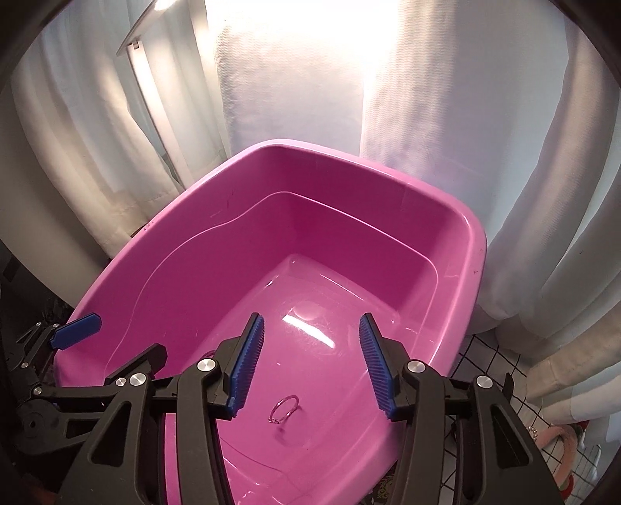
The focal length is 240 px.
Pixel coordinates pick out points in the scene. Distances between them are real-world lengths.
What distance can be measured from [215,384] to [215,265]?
0.221m

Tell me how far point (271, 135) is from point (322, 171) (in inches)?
4.63

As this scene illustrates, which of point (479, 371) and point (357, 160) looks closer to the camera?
point (357, 160)

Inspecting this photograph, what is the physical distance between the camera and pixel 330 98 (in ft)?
0.837

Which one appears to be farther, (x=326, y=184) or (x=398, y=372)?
(x=326, y=184)

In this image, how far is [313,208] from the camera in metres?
0.279

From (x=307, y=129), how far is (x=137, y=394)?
13.05 inches

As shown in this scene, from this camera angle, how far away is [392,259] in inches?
9.85

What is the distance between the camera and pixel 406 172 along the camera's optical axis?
194mm

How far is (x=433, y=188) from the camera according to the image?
0.567 feet

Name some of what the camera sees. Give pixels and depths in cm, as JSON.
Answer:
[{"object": "checked cloth", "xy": [488, 361], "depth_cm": 24.9}, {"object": "pink plastic basin", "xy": [476, 249], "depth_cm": 13.6}, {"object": "clasp", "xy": [274, 421], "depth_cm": 24.6}]

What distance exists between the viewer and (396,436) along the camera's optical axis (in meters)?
0.084

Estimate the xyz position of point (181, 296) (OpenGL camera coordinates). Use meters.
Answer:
(-0.152, -0.038, -0.247)

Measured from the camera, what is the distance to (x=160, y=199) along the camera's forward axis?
43.7 centimetres

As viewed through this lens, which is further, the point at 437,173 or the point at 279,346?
the point at 279,346

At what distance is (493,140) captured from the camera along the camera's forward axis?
120 mm

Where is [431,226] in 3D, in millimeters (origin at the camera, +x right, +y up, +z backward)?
(103, 33, -185)

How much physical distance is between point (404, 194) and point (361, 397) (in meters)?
0.225
